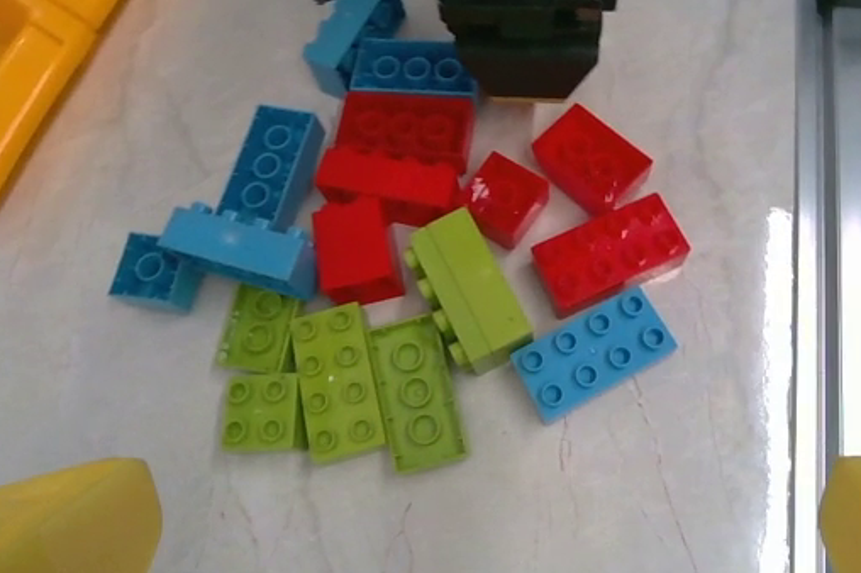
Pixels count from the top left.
For an observer opposite the camera and looking at it, does the small blue brick at pixel (x=151, y=278) appear to the left of the green brick at pixel (x=427, y=436)? -> No
A robot computes the horizontal offset from the small blue brick at pixel (x=151, y=278) to the green brick at pixel (x=427, y=436) in image pixels, with x increasing rightward. Is that offset positive or negative? -> Positive
